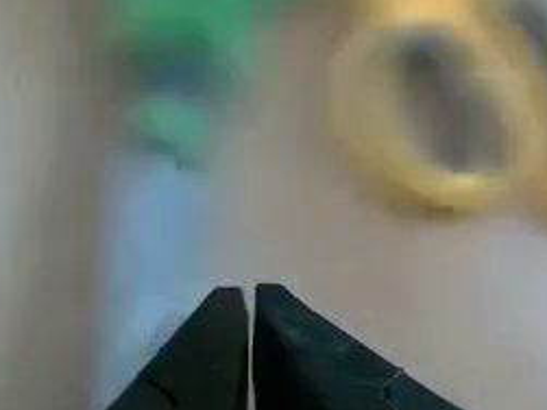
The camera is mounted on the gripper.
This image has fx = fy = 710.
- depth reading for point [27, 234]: 5 in.
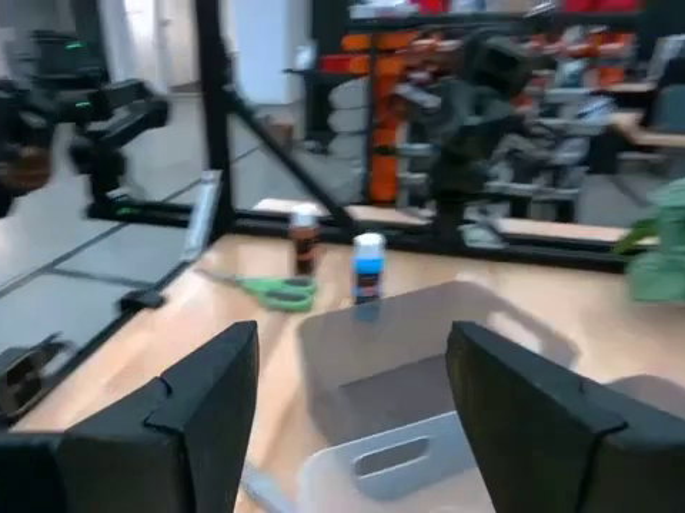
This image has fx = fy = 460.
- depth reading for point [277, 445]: 15 in.
